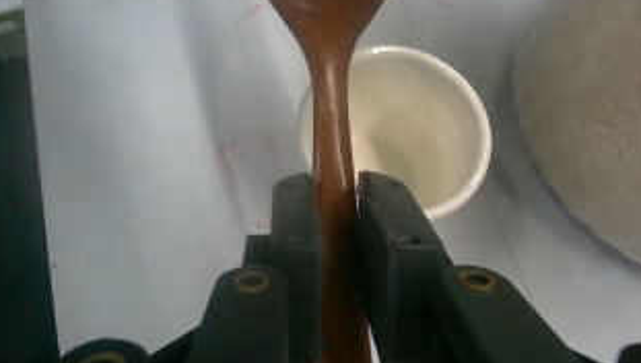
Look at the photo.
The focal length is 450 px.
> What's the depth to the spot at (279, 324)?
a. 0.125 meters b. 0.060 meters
b. 0.060 meters
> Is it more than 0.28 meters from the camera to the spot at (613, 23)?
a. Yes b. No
b. No
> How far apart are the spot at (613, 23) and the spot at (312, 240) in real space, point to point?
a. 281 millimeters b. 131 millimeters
b. 131 millimeters
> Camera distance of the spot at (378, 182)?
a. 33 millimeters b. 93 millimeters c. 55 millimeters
b. 93 millimeters
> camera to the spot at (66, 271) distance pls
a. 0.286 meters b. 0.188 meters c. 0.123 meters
b. 0.188 meters
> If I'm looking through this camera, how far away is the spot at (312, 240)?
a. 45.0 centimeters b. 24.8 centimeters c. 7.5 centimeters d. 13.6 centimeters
c. 7.5 centimeters
